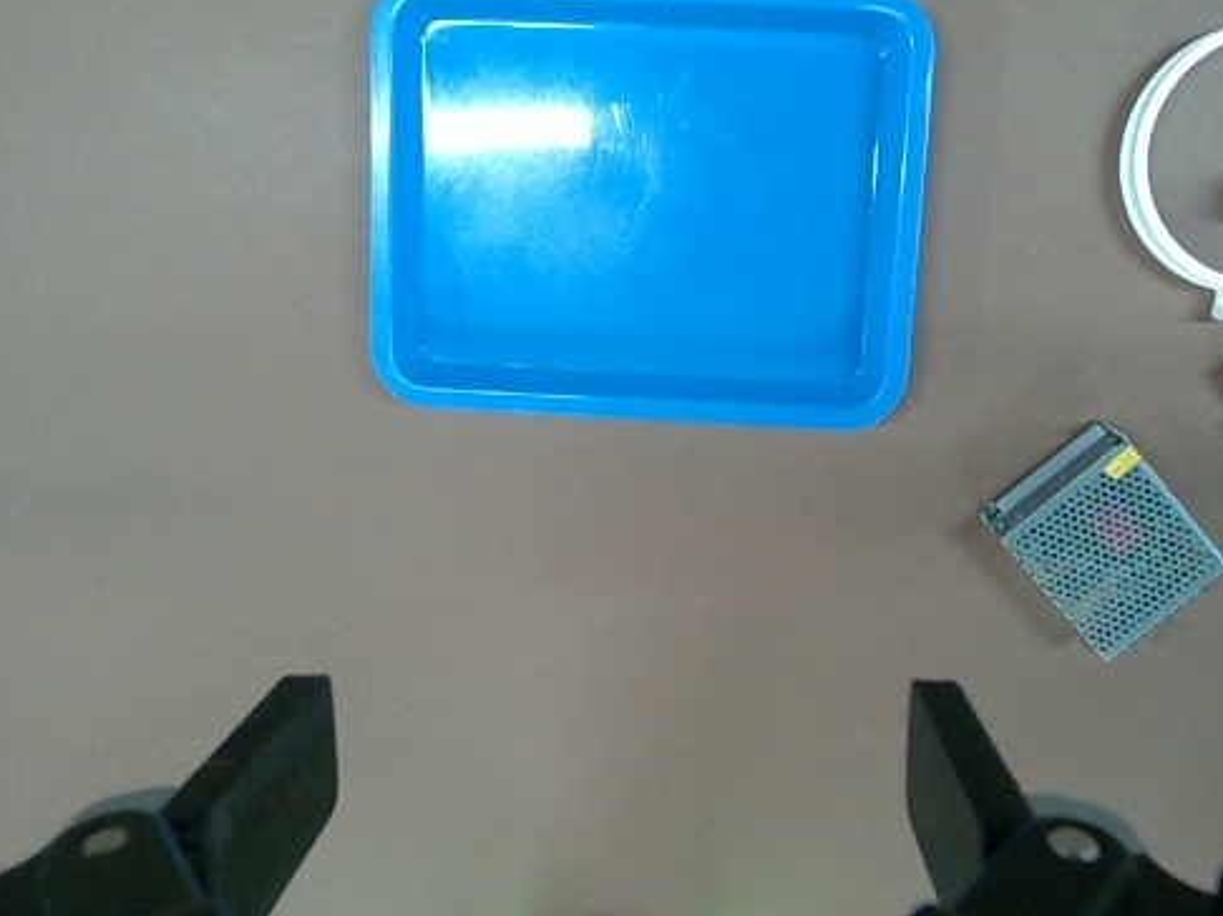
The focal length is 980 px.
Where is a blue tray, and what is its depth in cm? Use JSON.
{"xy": [650, 179], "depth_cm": 61.5}
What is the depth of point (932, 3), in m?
0.594
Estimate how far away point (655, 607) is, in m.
0.661
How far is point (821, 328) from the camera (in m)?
0.626
